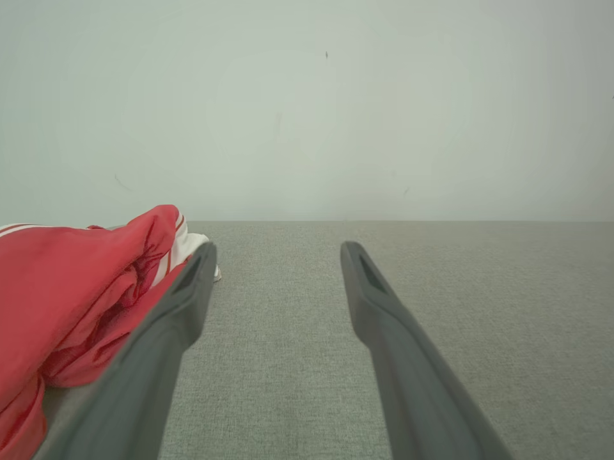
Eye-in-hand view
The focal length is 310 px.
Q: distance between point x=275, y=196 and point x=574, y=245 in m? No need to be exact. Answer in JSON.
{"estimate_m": 0.49}

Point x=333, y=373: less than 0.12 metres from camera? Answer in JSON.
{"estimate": false}

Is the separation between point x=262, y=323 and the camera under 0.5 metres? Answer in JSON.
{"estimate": true}

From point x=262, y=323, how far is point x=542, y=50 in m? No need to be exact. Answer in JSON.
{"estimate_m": 0.69}

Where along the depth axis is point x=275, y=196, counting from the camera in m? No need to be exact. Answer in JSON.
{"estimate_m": 0.65}

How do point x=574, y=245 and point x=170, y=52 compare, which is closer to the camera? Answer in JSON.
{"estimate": "point x=574, y=245"}

